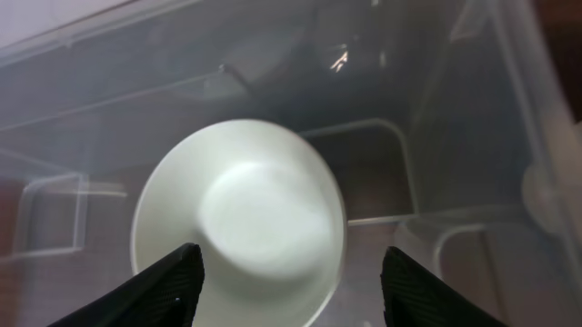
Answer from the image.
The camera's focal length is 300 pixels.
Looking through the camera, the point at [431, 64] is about 0.21m away.
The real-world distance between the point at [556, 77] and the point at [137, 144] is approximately 0.29m.
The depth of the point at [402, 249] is 0.19m.
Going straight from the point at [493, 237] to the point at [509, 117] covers 0.08m.
